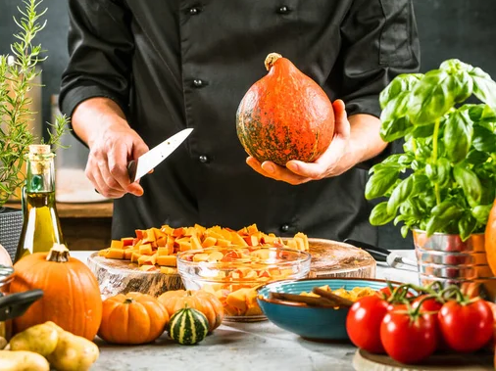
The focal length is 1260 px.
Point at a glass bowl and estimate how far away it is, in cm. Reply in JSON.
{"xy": [240, 274], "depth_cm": 199.4}
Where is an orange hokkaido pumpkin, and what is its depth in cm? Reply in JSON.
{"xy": [284, 115], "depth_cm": 211.2}
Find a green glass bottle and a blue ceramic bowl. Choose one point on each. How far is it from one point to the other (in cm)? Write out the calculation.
Green glass bottle: pixel (39, 204), depth ≈ 195.2 cm
Blue ceramic bowl: pixel (310, 314), depth ≈ 178.2 cm
Offset across the image ≈ 43.2 cm
Depth offset = 195.2 - 178.2 = 17.0 cm
Straight-line distance = sqrt(offset across the image^2 + depth offset^2) = sqrt(43.2^2 + 17.0^2) = 46.4 cm
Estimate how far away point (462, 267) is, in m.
1.81
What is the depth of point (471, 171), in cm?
178.7
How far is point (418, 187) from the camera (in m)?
1.83
